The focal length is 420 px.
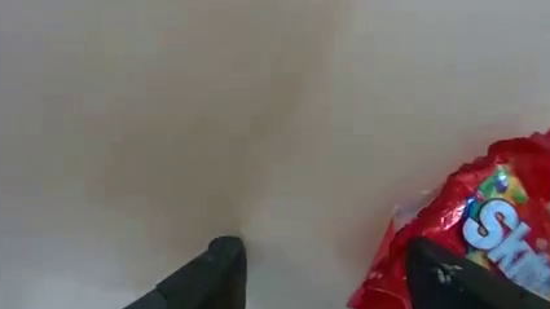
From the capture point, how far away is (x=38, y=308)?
10.2 cm

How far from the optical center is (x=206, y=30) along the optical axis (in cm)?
8.9

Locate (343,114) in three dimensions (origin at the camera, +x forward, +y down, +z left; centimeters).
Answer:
(10.0, -0.9, -1.6)

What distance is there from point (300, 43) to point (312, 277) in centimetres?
6.2

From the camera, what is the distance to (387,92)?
10.0 cm

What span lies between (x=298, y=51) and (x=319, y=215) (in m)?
0.041

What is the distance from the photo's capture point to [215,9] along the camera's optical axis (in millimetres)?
88

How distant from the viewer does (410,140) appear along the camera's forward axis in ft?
0.345

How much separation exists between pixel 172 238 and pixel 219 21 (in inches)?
2.03

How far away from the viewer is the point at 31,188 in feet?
0.304

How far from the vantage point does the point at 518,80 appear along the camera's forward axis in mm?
105

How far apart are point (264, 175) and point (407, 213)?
4.2cm

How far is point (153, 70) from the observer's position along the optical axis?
8.9 centimetres

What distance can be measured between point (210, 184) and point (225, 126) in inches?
0.57

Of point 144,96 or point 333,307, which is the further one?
point 333,307

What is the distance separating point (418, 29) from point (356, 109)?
2.3 centimetres

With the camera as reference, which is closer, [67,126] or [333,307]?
[67,126]

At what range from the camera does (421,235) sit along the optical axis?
10.0 centimetres

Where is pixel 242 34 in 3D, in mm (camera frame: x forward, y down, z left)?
(90, -25, 7)

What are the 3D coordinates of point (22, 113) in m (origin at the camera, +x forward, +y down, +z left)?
(0.087, -0.008, 0.051)
